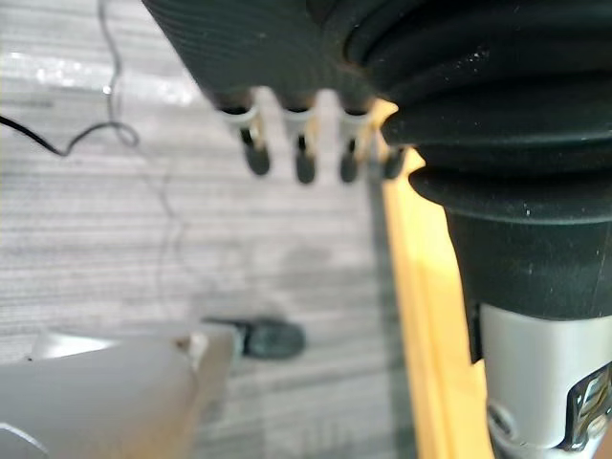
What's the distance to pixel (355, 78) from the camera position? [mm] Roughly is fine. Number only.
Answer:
89
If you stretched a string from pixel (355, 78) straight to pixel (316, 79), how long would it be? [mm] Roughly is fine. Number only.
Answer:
12
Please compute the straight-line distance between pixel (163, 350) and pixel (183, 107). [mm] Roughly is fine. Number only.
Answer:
553
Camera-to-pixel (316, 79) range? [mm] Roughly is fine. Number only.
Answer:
91
